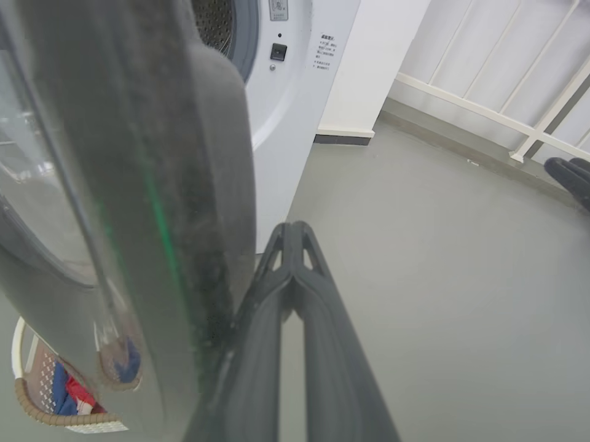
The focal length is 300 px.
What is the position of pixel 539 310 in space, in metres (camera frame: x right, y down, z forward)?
(0.735, 0.270, 0.882)

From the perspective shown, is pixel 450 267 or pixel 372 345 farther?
pixel 450 267

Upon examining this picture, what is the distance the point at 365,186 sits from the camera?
3.761ft

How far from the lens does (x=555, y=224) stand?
130.4cm

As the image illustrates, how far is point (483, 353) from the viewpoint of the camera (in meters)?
0.73

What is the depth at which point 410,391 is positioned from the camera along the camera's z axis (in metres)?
0.62

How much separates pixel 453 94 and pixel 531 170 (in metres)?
0.59

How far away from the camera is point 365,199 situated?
42.74 inches

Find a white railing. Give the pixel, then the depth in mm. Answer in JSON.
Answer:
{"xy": [533, 129], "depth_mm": 1538}

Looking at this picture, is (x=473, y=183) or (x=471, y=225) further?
(x=473, y=183)

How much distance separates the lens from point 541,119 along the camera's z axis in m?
1.51

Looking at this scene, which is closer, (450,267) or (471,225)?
(450,267)

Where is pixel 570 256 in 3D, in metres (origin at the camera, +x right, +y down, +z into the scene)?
(1.083, 0.142, 1.141)

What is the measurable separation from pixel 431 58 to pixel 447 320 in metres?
1.47

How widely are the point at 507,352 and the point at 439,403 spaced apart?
280 mm

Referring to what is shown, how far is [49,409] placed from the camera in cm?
38.5

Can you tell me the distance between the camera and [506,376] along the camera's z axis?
695mm

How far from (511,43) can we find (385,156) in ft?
2.91
